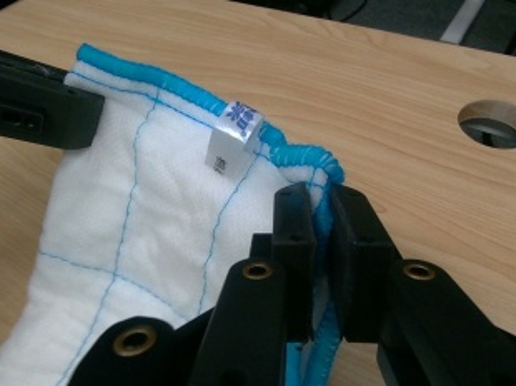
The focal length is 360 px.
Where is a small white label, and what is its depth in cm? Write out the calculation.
Position in the image: (238, 123)
Edge pixels: (222, 174), (245, 105)
Size in the image = √((245 - 222)² + (174 - 105)²) = 73 px
Physical size ≈ 2.1 cm
Distance from the camera = focal length · physical size / size in the image = 360 · 2.1 / 73 = 10.4 cm
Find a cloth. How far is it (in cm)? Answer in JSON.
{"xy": [152, 220], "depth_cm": 12.9}
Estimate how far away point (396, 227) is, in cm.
20.5
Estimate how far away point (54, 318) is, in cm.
16.9
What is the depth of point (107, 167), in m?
0.136
